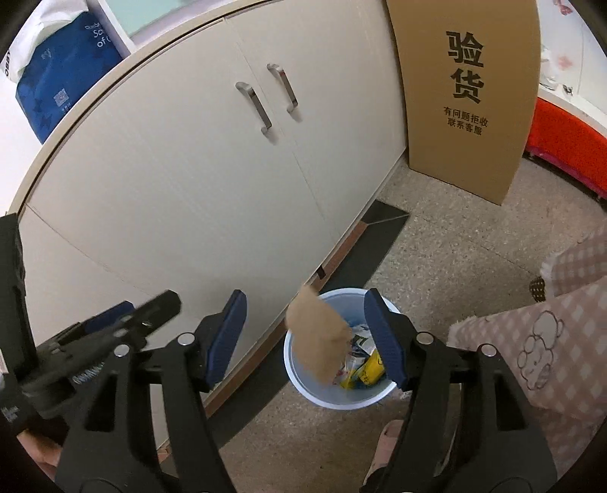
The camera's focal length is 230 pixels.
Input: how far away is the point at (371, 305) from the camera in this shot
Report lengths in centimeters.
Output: 10.9 centimeters
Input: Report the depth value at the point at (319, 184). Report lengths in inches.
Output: 21.7 inches
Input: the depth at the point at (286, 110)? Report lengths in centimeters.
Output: 38.7 centimeters
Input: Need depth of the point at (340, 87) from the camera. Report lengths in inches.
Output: 17.9 inches
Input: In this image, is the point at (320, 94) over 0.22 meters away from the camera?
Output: yes
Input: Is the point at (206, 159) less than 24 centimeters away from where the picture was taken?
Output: no
